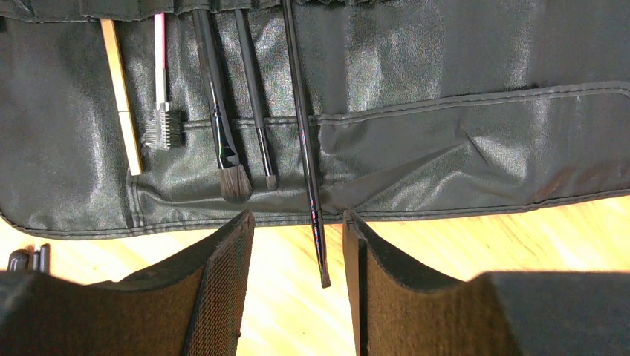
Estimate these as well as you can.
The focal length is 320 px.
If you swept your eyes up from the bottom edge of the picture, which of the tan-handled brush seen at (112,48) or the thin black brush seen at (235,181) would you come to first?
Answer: the thin black brush
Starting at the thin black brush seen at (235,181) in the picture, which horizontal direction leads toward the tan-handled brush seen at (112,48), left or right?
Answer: left
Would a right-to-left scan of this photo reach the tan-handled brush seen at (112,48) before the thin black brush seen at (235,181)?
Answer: no
